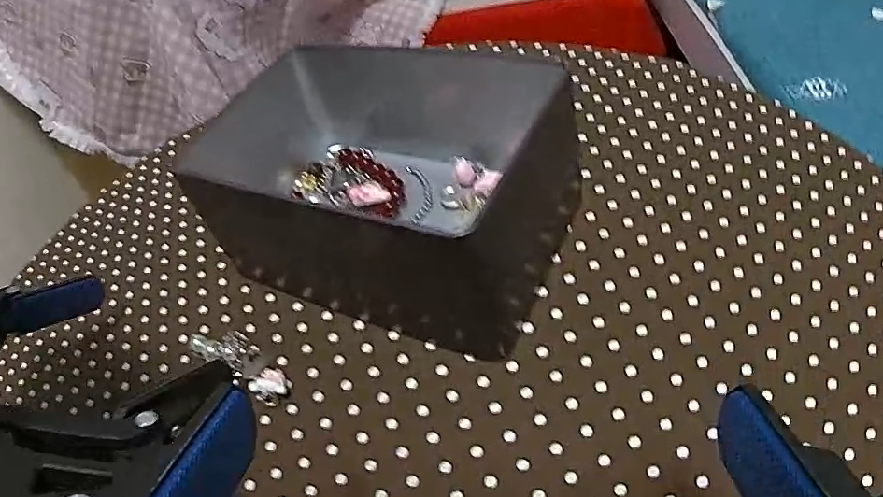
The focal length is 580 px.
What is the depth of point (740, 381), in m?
0.181
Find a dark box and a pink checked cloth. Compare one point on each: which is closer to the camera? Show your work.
Dark box: pixel (451, 279), depth ~ 17.5 cm
Pink checked cloth: pixel (124, 14), depth ~ 67.7 cm
Comparison: 17.5 < 67.7
Closer to the camera: dark box
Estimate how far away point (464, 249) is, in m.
0.162
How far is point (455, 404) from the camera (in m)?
0.197
